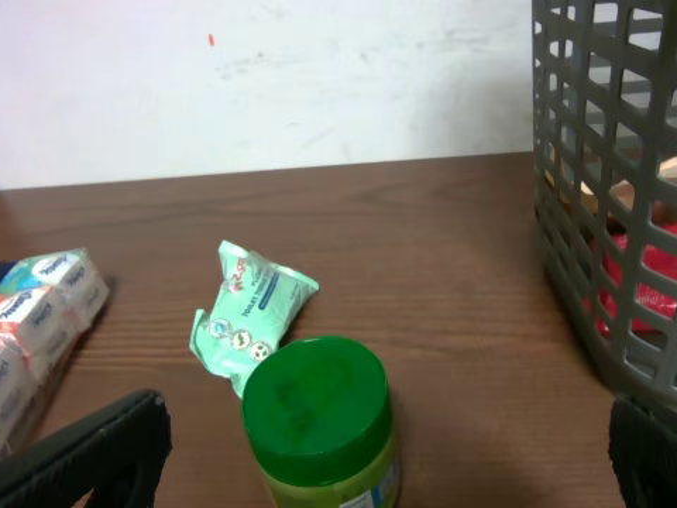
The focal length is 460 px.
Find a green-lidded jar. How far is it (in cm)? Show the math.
Pixel: (316, 397)
Opposite edges: (249, 437), (393, 417)
Apparent size = √((393 - 249)² + (437 - 417)²) = 145 px
Physical size ≈ 6.2 cm
Distance from the camera = focal length · physical size / apparent size = 460 · 6.2 / 145 = 19.7 cm
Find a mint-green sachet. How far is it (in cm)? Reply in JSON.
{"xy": [265, 291], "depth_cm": 33.6}
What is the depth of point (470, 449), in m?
0.265
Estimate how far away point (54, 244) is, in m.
0.501
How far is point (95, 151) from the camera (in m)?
0.611
